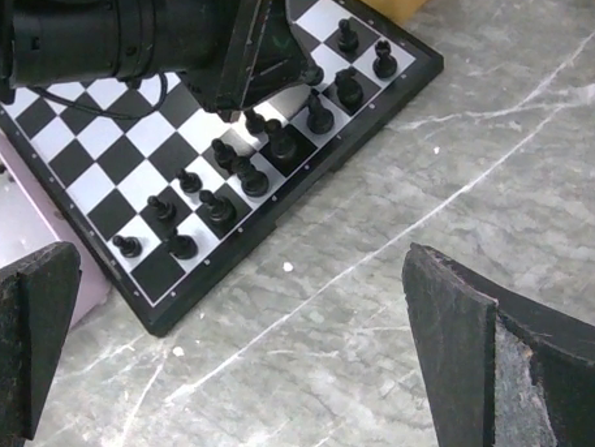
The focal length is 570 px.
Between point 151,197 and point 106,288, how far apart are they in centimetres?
7.9

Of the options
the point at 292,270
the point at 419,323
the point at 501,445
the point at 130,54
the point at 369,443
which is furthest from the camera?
the point at 292,270

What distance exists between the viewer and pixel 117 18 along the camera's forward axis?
24.8 centimetres

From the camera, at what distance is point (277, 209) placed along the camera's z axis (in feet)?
1.282

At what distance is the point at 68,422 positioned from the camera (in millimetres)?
390

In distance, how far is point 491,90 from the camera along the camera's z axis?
0.402 m

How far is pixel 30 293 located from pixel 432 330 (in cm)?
8.6

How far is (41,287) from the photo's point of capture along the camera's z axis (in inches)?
4.77

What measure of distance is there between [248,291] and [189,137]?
125 mm

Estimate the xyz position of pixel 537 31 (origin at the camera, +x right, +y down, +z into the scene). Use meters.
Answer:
(0.172, -0.138, 0.409)

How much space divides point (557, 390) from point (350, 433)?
294 mm

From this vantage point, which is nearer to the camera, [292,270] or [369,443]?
[369,443]

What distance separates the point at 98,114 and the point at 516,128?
31.4 cm

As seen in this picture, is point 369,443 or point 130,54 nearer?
point 130,54

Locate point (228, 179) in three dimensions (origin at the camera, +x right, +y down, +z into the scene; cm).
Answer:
(-5.0, -3.2, 40.5)

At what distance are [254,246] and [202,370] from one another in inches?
3.54

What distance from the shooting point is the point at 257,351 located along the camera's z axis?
14.91 inches

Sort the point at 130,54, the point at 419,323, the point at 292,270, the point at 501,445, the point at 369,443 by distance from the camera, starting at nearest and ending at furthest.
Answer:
the point at 501,445 → the point at 419,323 → the point at 130,54 → the point at 369,443 → the point at 292,270

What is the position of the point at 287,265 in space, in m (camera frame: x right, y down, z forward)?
(-0.008, 0.028, 0.393)

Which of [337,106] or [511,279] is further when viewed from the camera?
[337,106]

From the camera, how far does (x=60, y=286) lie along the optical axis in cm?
13.4

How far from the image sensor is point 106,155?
0.436 metres

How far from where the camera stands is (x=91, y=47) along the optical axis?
0.246m
